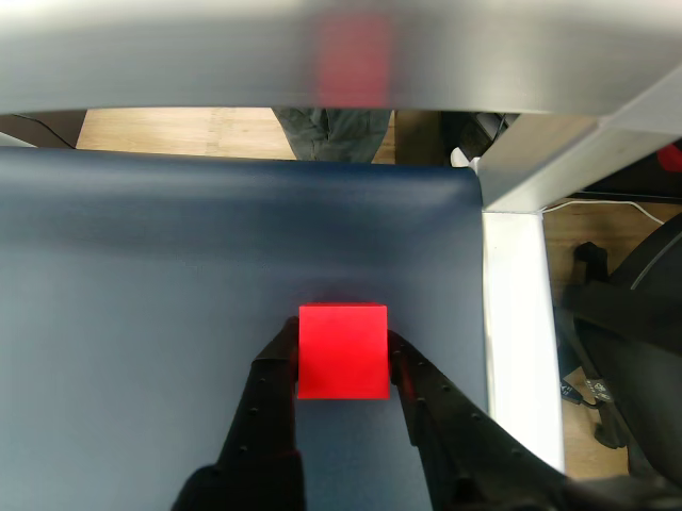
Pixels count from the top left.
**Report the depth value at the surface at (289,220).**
20.1 cm.

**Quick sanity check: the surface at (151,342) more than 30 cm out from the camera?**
No.

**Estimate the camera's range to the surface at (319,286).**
19.5 cm.

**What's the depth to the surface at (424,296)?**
19.5 cm.

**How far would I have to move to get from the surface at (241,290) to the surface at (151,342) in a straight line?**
4.5 cm.

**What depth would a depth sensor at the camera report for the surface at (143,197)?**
20.3 cm.

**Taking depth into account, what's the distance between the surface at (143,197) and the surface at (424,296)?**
12.9 cm.

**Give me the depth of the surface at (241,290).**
19.5 cm.

